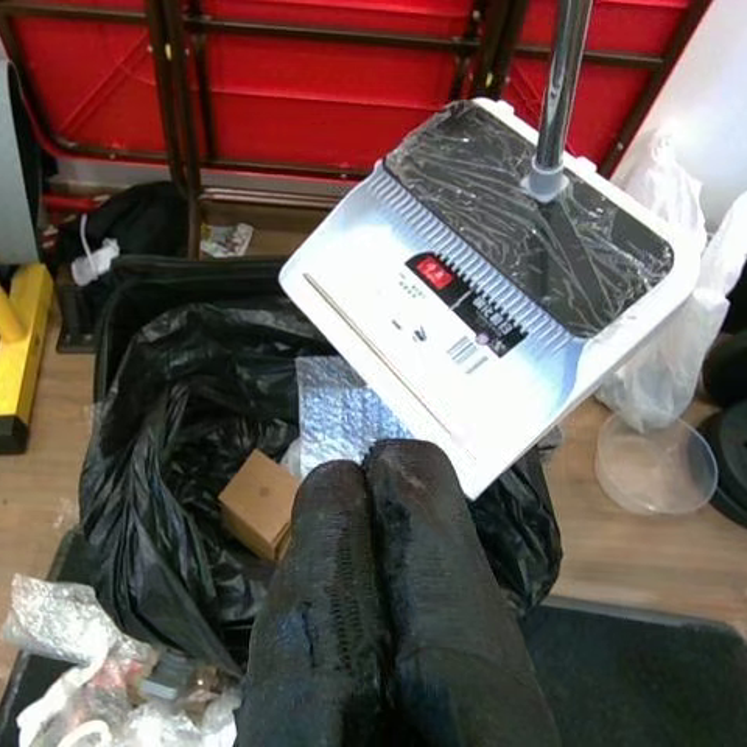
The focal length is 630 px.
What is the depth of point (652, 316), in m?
0.452
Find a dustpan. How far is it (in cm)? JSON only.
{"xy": [498, 298], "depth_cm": 52.8}
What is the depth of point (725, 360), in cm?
96.0
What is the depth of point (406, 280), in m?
0.563
